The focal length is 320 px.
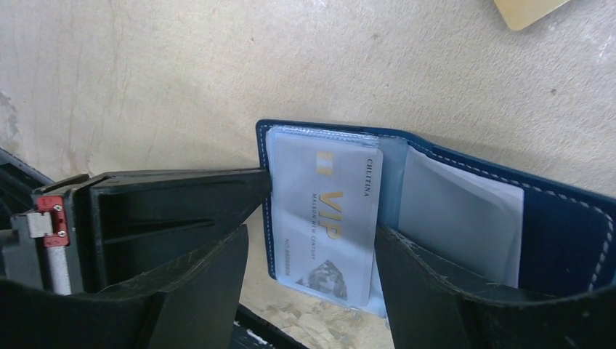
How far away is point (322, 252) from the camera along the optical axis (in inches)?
6.62

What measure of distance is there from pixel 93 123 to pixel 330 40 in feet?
0.653

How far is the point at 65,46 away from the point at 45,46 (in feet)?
0.079

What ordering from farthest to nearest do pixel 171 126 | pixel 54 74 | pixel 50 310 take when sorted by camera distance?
pixel 54 74, pixel 171 126, pixel 50 310

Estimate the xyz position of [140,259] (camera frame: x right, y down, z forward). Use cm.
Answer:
(-7.9, 3.7, 14.3)

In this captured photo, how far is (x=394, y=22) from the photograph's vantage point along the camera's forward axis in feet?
0.407

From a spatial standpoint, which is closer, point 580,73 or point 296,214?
point 580,73

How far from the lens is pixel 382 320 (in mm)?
185

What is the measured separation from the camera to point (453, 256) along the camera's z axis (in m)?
0.133

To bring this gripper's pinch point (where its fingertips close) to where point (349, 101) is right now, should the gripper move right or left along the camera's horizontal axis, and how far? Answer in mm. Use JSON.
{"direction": "right", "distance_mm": 18}

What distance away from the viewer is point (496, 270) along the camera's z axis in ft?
0.399

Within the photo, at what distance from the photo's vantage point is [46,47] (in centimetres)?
22.5

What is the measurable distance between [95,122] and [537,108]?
0.272 meters

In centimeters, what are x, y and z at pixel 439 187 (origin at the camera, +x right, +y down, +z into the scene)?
(5.2, 0.3, 12.9)

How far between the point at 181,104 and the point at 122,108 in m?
0.058

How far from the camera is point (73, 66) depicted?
220 millimetres

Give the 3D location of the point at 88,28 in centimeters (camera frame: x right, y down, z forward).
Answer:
(-14.4, -9.6, 19.9)

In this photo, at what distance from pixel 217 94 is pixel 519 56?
0.142 metres

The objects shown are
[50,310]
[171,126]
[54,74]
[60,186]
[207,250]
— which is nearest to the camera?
[50,310]

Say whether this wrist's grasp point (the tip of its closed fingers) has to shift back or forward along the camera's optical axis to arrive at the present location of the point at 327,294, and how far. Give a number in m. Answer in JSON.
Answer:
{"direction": "forward", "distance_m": 0.028}

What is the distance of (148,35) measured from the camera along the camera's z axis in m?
0.180

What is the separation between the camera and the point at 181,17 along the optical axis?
0.166 metres

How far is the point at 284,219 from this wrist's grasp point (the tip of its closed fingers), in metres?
0.029

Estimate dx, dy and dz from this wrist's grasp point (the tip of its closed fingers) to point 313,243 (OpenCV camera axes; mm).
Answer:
(2, 9, 21)

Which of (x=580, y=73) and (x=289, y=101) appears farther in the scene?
(x=289, y=101)

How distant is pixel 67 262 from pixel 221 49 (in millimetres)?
118

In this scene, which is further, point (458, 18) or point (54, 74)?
point (54, 74)
